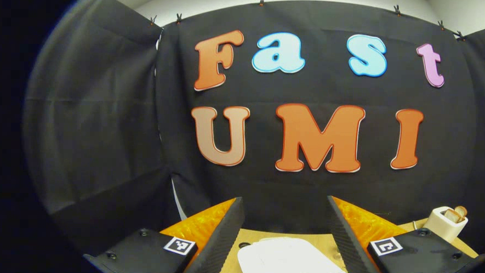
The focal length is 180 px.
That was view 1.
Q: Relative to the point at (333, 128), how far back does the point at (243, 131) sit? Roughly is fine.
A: About 16 cm.
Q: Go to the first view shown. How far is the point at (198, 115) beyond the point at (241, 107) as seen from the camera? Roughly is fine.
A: About 12 cm.
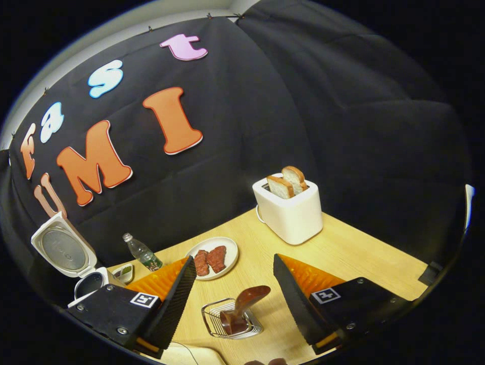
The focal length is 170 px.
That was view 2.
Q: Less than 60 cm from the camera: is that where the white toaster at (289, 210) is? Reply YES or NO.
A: YES.
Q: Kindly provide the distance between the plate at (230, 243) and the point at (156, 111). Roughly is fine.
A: About 62 cm.
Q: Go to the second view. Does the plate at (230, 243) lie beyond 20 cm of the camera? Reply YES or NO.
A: YES.
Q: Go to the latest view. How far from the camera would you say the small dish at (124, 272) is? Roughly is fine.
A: About 46 cm.
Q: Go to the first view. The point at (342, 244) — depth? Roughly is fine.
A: About 8 cm.
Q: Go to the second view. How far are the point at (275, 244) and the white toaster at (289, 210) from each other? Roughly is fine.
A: About 15 cm.
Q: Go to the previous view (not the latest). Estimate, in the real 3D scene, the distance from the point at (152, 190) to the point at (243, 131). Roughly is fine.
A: About 63 cm.
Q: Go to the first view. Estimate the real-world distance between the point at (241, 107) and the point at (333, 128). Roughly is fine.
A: About 40 cm.
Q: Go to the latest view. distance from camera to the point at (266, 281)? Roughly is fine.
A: About 31 cm.
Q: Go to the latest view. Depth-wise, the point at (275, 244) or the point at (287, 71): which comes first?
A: The point at (275, 244).
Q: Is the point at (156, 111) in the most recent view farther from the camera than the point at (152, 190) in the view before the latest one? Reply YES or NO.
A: NO.
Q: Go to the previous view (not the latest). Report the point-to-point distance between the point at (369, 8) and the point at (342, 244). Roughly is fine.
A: About 106 cm.
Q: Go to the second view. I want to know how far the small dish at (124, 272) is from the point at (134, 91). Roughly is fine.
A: About 89 cm.
